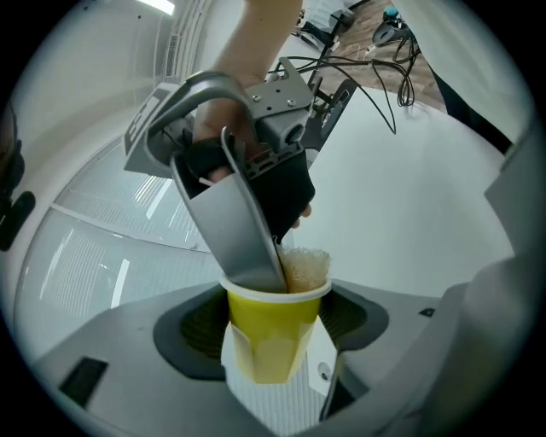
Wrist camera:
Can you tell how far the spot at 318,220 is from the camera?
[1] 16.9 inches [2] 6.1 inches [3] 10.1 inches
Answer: [1] 16.9 inches
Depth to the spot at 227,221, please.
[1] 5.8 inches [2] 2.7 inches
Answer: [2] 2.7 inches
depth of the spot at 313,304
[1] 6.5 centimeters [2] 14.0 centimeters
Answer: [1] 6.5 centimeters
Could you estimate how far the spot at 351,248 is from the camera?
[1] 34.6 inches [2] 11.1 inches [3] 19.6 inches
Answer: [2] 11.1 inches
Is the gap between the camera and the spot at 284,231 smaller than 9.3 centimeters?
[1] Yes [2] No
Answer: [2] No
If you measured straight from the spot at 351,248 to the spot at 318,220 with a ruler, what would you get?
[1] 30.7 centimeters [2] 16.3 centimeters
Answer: [2] 16.3 centimeters
